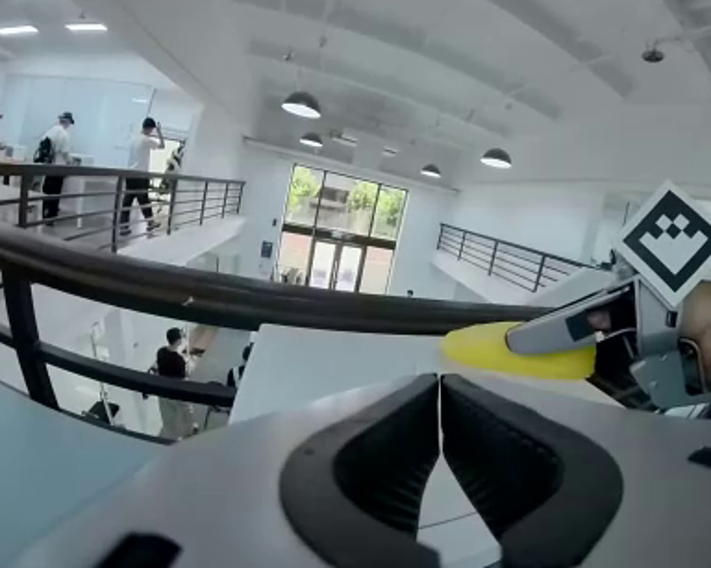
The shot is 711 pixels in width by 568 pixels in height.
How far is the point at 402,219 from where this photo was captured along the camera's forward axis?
6639 mm

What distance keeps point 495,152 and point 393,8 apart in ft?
8.50

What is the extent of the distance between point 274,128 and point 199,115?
7.435 feet

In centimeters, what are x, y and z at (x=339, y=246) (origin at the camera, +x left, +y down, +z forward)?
(41.1, -92.3, 716.4)

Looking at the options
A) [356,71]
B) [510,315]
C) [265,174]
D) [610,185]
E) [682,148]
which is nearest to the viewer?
[510,315]

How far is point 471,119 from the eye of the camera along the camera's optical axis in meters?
4.31

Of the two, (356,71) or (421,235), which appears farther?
(421,235)

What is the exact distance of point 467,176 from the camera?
5.96 m

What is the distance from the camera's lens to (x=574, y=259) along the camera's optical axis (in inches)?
145.05

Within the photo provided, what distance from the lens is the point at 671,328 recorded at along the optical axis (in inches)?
4.06

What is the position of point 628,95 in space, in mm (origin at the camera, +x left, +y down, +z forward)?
(-3708, -2638, 2133)

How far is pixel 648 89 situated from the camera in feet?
5.91

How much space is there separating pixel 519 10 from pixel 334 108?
4.32 meters

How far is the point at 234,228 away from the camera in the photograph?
20.227 feet

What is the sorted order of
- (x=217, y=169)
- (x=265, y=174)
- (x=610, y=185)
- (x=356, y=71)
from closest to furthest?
1. (x=610, y=185)
2. (x=356, y=71)
3. (x=217, y=169)
4. (x=265, y=174)

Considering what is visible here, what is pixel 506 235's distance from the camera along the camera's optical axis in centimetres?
492.9

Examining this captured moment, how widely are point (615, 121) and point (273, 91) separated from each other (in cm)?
664.4

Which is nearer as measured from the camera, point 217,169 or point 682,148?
point 682,148

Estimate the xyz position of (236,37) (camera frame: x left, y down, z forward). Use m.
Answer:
(2.229, -3.807, 3.580)

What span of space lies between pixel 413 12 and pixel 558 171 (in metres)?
3.55

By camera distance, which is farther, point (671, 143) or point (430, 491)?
point (671, 143)

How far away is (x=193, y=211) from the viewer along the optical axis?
470.6 centimetres

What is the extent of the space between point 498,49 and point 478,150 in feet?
10.30
